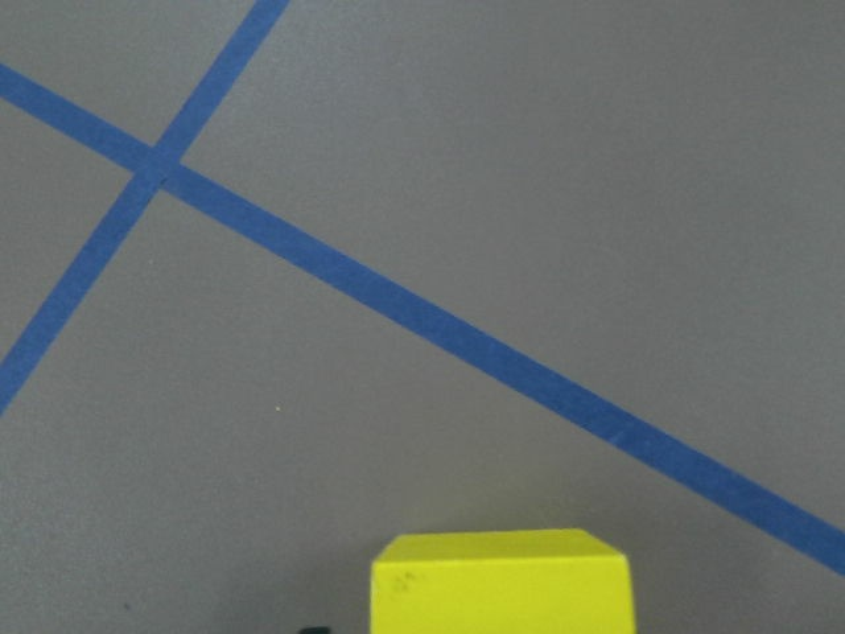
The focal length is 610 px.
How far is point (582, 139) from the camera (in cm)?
18.4
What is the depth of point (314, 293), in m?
0.181
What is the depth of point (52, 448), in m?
0.177
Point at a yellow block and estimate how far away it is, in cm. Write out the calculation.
Location: (515, 581)
Endpoints: (371, 581), (629, 581)
Span in pixels = 629 - 371 = 258 px
Real span ~ 4.8 cm
Depth = focal length * real span / span in pixels = 610 * 4.8 / 258 = 11.3 cm
